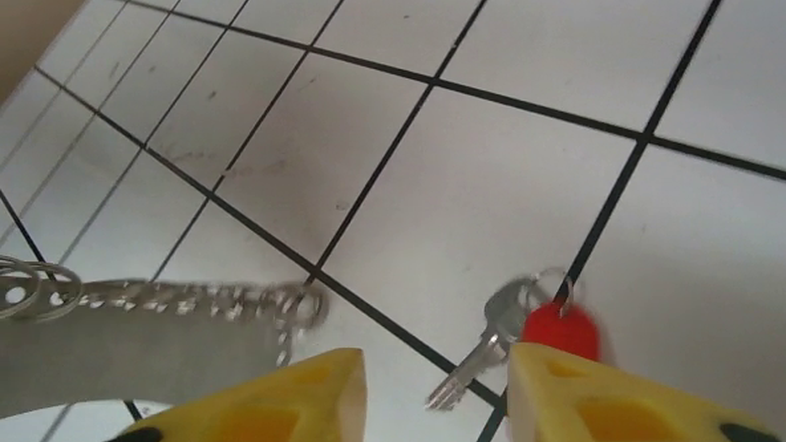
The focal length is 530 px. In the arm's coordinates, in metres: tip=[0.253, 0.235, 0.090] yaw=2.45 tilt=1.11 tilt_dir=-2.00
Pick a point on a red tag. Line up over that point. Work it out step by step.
Red tag: at (571, 333)
Going straight down, the gripper lands at: (563, 431)
Offset right in the picture: about 0.008 m
Offset up in the picture: about 0.025 m
Picture right, in the arm's axes = (cos(yaw), sin(yaw)) = (cos(2.45), sin(2.45)) = (-0.770, 0.638)
Picture up, in the arm's axes = (-sin(yaw), cos(yaw)) = (-0.638, -0.770)
Move = offset right * picture right + offset up * picture up = 0.008 * (-0.770, 0.638) + 0.025 * (-0.638, -0.770) = (-0.022, -0.014) m
Goal = tip + move = (0.253, 0.235) + (-0.022, -0.014) = (0.231, 0.221) m
Length of the move = sqrt((-0.022)^2 + (-0.014)^2) = 0.026 m
Already lined up (within 0.02 m)? 0.026 >= 0.02, so no
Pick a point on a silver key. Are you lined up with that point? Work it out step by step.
Silver key: at (506, 313)
Going straight down, the gripper lands at: (563, 431)
Offset right in the picture: about -0.014 m
Offset up in the picture: about 0.037 m
Picture right, in the arm's axes = (cos(yaw), sin(yaw)) = (cos(2.45), sin(2.45)) = (-0.770, 0.638)
Picture up, in the arm's axes = (-sin(yaw), cos(yaw)) = (-0.638, -0.770)
Move = offset right * picture right + offset up * picture up = -0.014 * (-0.770, 0.638) + 0.037 * (-0.638, -0.770) = (-0.013, -0.037) m
Goal = tip + move = (0.253, 0.235) + (-0.013, -0.037) = (0.240, 0.198) m
Length of the move = sqrt((-0.013)^2 + (-0.037)^2) = 0.039 m
Lined up (within 0.02 m)? 0.039 >= 0.02, so no
